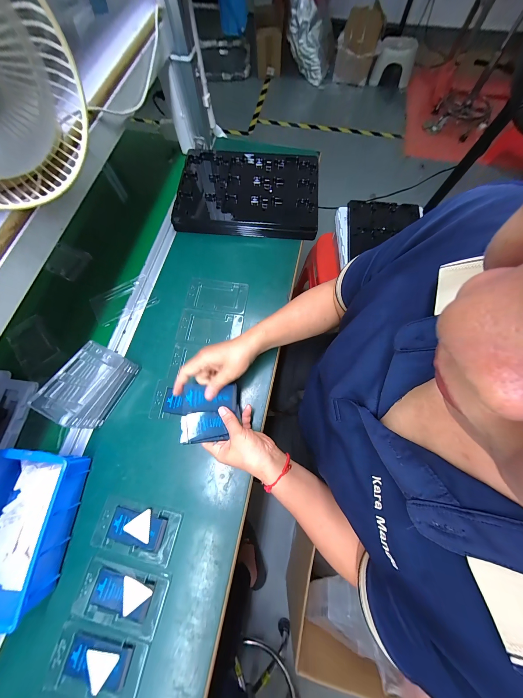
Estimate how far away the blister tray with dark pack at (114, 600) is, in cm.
33.6
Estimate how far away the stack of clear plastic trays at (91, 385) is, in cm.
39.4
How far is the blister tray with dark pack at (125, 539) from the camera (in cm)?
36.1
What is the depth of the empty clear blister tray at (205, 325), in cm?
46.5
